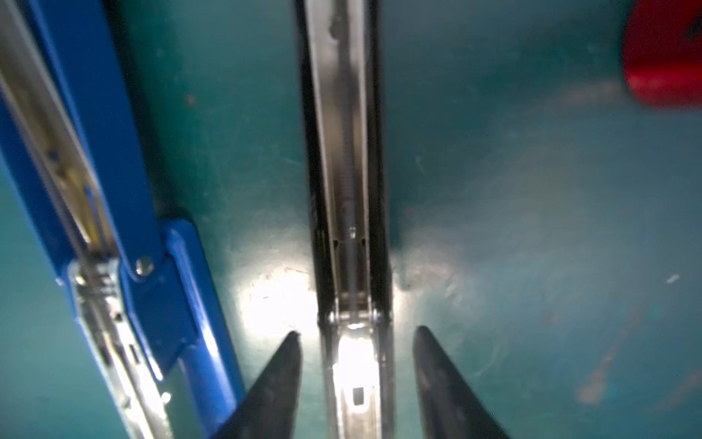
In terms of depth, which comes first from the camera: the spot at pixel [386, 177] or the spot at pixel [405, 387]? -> spot at pixel [386, 177]
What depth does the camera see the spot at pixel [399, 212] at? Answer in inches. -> 3.9
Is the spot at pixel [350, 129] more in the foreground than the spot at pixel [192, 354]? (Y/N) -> Y
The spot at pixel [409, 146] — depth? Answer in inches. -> 3.6
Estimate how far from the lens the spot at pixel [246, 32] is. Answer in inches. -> 3.2
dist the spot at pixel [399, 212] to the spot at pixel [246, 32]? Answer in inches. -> 3.1
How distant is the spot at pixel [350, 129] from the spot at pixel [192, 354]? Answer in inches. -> 4.3
